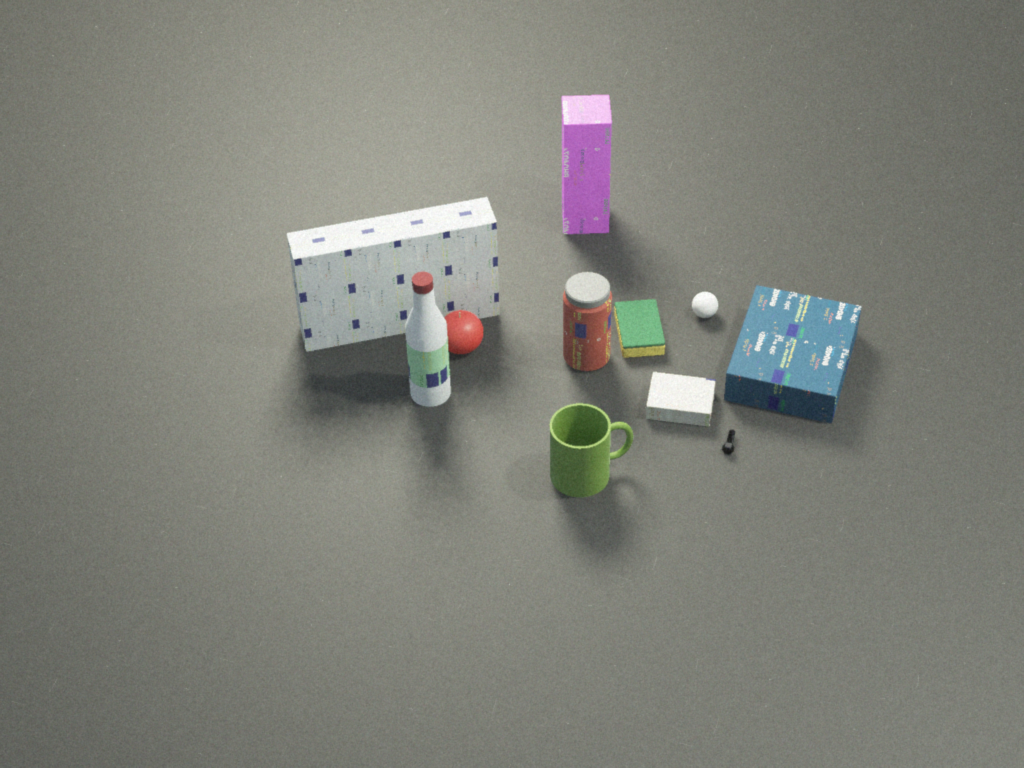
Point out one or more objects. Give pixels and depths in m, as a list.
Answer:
- ball (705, 305): 2.833 m
- box (680, 399): 2.701 m

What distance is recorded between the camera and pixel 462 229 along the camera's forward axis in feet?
8.96

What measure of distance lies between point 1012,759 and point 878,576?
318 mm

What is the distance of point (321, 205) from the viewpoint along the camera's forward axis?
3.07 meters

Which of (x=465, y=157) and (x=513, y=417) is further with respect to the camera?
(x=465, y=157)

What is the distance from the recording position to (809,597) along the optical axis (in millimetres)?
2479

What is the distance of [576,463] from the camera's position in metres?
2.56

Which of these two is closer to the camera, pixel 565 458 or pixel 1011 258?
pixel 565 458

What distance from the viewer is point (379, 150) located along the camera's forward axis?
316.8 cm

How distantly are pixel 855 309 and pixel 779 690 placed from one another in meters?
0.68

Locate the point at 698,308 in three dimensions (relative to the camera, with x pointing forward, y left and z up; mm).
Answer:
(2838, -288, 117)

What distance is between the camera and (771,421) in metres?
2.71

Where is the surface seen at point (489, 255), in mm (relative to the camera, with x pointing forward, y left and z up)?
(2782, 34, 195)

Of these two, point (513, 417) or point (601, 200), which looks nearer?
point (513, 417)

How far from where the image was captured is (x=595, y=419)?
2.60 m

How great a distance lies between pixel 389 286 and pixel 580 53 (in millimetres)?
799

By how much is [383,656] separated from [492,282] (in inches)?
26.22

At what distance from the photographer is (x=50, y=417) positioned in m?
2.74
